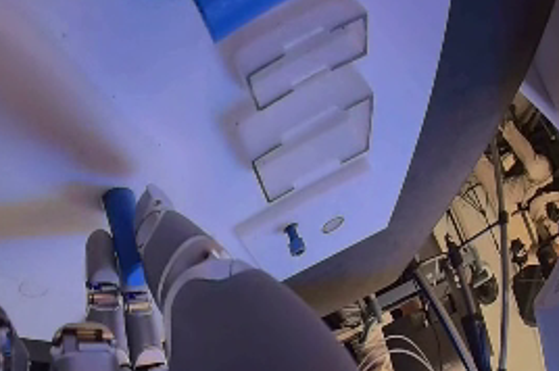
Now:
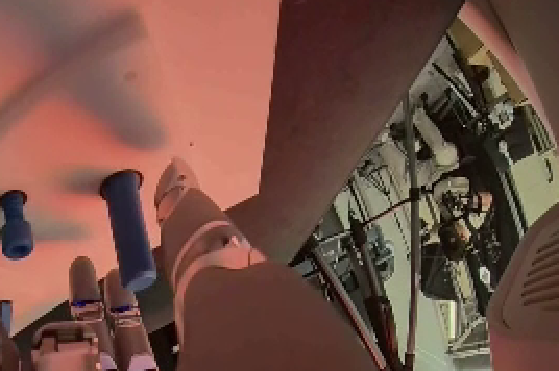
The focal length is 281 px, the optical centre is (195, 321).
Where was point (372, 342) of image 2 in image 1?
[468, 358]
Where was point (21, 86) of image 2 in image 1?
[318, 179]
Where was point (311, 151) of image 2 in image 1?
[420, 198]
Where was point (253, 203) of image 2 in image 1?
[380, 235]
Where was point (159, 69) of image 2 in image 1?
[363, 173]
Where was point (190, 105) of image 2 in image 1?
[369, 185]
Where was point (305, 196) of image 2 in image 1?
[414, 227]
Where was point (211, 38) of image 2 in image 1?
[384, 159]
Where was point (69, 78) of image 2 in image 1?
[336, 178]
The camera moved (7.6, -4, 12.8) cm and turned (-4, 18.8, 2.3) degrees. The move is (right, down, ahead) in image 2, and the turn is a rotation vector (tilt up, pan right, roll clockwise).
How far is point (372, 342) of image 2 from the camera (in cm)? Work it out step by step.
Match in image 1: (468, 358)
Lens distortion: too large to triangulate
Estimated depth ≈ 60.9 cm
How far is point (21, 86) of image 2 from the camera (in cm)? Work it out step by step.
Match in image 1: (318, 179)
Lens distortion: too large to triangulate
Estimated depth ≈ 6.4 cm
